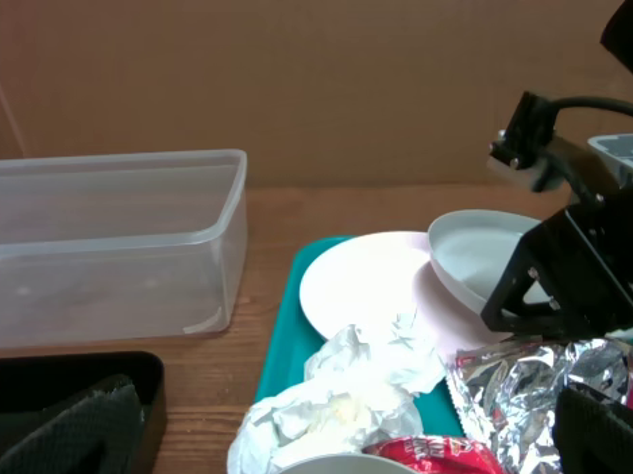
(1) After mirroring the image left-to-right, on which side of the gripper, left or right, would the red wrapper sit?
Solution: left
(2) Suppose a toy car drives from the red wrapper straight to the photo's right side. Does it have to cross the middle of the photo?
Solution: no
